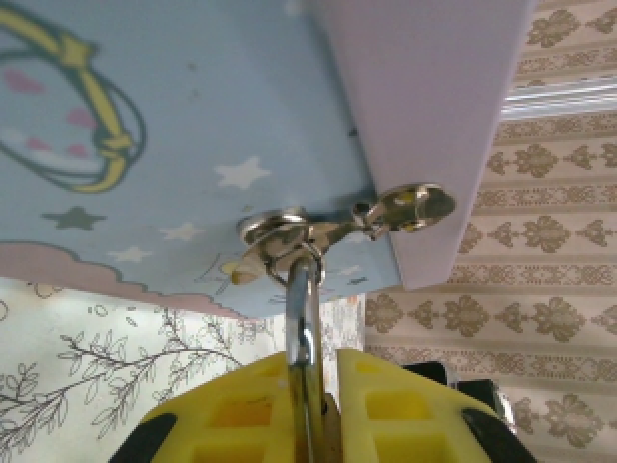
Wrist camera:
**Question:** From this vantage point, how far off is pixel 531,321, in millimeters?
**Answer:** 586 mm.

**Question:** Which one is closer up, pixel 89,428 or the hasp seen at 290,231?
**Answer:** The hasp seen at 290,231.

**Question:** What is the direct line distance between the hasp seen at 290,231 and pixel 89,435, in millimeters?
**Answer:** 98 mm.

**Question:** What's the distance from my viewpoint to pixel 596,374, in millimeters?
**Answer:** 540 mm.

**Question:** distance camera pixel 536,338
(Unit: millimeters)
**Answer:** 577 mm.

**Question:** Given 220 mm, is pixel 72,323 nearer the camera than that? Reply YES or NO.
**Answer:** YES.

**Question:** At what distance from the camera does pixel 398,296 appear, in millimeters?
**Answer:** 658 mm.

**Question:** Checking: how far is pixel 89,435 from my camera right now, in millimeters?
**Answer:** 111 mm.

